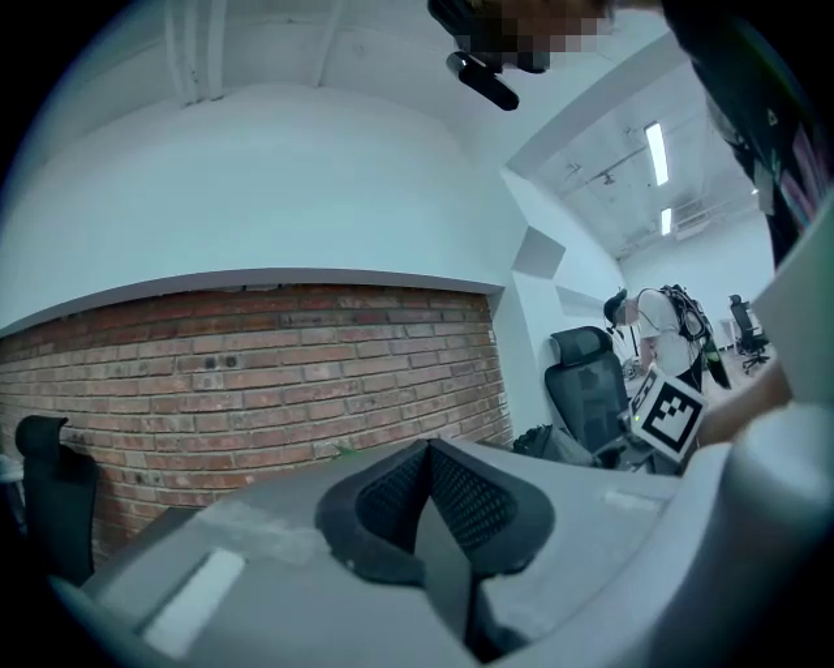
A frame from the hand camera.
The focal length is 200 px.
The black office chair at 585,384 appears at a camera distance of 0.689 metres.
